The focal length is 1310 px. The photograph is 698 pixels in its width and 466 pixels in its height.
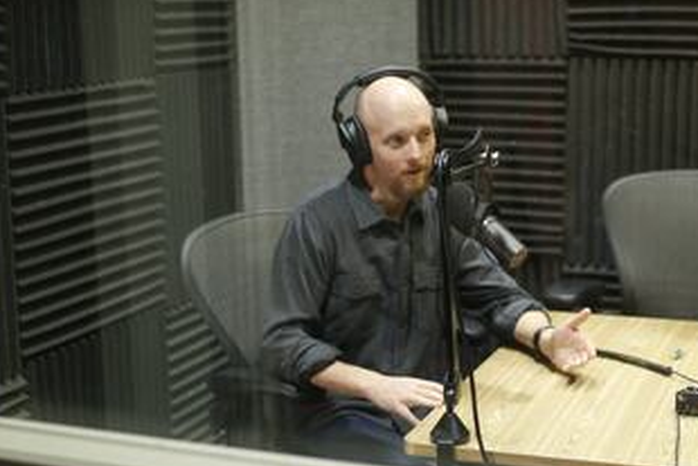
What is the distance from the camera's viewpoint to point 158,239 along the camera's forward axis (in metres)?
3.58

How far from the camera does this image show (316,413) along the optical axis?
304 centimetres

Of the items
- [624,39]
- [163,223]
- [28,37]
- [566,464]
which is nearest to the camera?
[566,464]

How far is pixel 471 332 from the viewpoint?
3326 mm

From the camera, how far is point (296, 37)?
436 cm

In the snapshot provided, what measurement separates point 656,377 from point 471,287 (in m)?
0.58

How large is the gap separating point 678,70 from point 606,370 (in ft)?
6.03

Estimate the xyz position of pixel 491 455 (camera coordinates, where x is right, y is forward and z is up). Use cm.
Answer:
(28, 251, -43)

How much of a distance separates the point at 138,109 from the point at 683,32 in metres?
1.96

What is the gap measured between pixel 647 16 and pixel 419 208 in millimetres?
1658

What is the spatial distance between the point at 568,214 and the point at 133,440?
10.9ft

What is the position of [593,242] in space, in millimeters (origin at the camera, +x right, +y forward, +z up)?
(885, 4710, -32)

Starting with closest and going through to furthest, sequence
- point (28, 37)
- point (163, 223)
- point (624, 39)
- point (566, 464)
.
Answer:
point (566, 464)
point (28, 37)
point (163, 223)
point (624, 39)

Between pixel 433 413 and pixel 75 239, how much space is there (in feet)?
3.48

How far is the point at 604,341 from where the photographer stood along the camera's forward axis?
3219mm

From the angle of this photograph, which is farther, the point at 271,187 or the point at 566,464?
the point at 271,187

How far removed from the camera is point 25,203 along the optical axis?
3.08 m

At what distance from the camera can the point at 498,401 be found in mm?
2778

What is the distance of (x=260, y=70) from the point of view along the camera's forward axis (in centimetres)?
426

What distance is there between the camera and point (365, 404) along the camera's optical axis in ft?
9.83

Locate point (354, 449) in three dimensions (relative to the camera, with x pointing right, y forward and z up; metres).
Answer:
(0.01, 2.93, -0.48)

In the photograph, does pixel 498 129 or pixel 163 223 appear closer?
pixel 163 223
